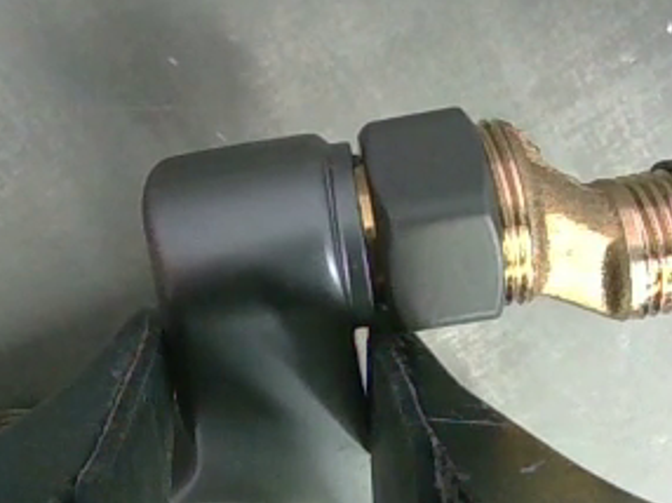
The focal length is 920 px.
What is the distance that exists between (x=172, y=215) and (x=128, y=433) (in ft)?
0.102

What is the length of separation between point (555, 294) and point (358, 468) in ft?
0.147

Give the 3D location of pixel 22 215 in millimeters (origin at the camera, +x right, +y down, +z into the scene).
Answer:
(-61, -7, 174)

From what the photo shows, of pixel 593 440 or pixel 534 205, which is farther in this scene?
pixel 593 440

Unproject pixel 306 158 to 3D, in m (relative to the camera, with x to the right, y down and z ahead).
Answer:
(-0.004, -0.012, 0.123)

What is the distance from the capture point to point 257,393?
0.134 meters

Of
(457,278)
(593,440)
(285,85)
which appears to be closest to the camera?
(457,278)

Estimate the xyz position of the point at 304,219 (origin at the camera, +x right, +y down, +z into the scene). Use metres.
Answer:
(-0.004, -0.004, 0.121)

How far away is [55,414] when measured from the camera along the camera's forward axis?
0.100m

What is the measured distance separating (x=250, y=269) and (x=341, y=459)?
4.1cm

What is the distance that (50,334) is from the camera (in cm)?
19.2

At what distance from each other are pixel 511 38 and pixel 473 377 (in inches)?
3.72

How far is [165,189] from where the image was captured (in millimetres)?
121

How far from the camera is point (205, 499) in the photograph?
0.480ft

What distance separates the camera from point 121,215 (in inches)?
7.14

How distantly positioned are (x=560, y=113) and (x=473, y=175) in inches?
3.72

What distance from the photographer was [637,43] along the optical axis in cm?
20.1

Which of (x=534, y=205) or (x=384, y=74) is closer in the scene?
(x=534, y=205)

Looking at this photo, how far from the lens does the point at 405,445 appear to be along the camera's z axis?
97 mm

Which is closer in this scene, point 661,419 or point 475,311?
point 475,311

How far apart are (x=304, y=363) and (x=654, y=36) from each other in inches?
4.70

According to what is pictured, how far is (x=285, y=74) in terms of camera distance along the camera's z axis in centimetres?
17.6

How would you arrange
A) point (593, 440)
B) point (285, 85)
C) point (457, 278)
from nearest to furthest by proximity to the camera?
point (457, 278), point (285, 85), point (593, 440)
